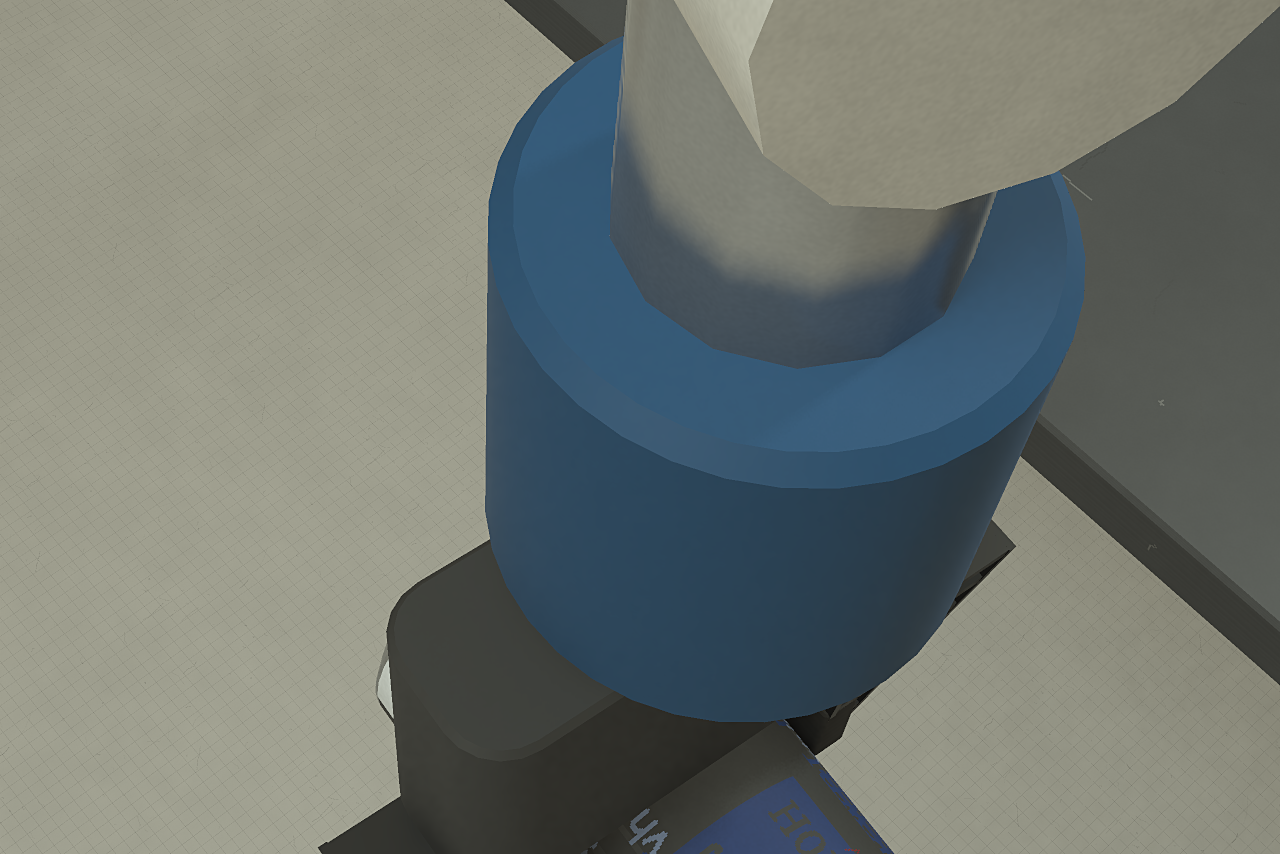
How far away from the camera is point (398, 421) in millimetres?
1728

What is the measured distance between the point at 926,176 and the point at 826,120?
1.7 centimetres

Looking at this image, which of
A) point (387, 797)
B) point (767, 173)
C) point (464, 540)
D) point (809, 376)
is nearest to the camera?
point (767, 173)

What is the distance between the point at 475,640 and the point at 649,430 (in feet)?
0.240

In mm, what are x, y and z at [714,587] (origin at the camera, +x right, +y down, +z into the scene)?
(9, 20, 244)

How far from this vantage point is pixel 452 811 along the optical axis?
11.84 inches

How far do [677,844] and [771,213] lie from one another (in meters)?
0.197

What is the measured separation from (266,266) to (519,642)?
157.0cm

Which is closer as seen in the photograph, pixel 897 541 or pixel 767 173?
pixel 767 173

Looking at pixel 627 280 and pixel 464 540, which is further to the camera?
pixel 464 540

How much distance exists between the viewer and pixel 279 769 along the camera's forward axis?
1550 millimetres

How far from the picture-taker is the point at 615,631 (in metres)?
0.264

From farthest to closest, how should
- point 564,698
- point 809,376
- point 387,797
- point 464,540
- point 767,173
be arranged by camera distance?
1. point 464,540
2. point 387,797
3. point 564,698
4. point 809,376
5. point 767,173

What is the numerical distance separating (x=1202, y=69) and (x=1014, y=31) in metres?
0.027

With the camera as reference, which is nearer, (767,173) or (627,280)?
(767,173)

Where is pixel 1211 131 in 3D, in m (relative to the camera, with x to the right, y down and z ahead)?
(0.233, -0.120, 0.804)

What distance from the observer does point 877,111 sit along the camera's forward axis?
170 mm

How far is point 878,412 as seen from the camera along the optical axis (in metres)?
0.224

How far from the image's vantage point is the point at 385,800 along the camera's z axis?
154.0 centimetres

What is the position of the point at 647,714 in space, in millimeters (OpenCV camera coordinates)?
(1, 43, 296)

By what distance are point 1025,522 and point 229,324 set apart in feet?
2.385

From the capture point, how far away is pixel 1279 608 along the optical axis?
0.687 m

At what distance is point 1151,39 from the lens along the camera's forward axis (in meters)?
0.178
